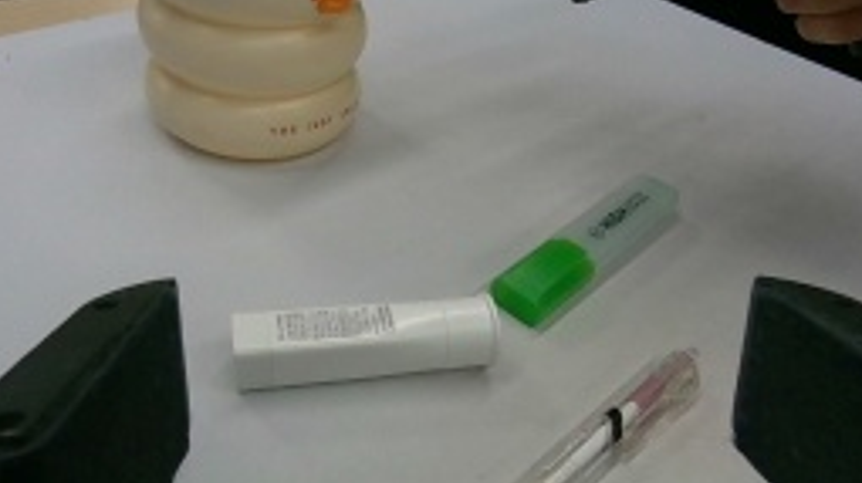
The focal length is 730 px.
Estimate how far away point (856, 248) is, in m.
0.354
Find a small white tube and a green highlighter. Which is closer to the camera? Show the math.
Small white tube: pixel (322, 342), depth ≈ 23.6 cm
Green highlighter: pixel (613, 231), depth ≈ 31.6 cm
Depths: 23.6 < 31.6
Closer to the camera: small white tube
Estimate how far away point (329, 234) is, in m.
0.309
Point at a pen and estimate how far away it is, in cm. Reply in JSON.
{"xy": [657, 393], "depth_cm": 26.1}
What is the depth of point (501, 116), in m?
0.407
